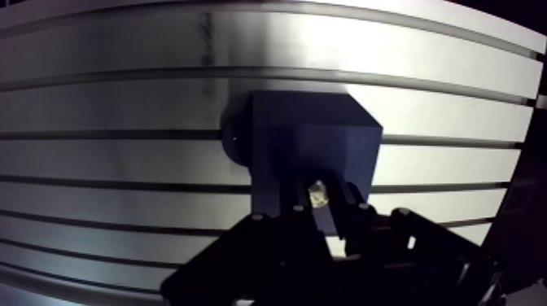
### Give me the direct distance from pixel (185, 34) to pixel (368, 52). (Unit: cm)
Roughly 13.5 cm in a straight line.

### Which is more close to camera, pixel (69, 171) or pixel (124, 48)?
It looks like pixel (124, 48) is nearer.

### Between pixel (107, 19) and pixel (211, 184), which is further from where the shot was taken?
Pixel (211, 184) is the more distant one.

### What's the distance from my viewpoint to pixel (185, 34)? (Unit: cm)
20.8 cm or so.

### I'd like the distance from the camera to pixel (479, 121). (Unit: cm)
The depth is 24.2 cm.

